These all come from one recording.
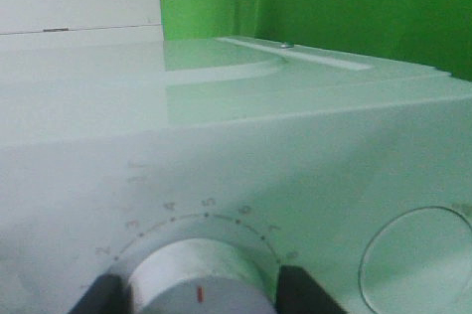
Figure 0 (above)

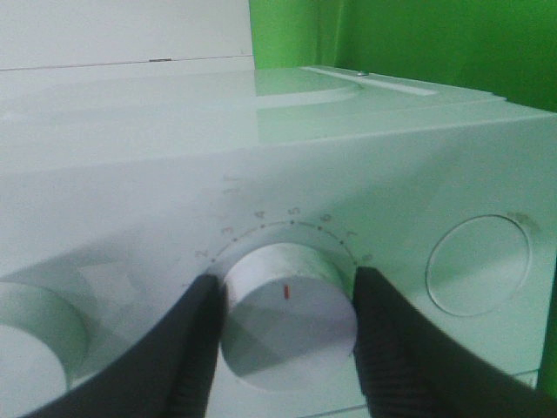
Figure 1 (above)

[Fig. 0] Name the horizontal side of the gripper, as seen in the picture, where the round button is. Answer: Right.
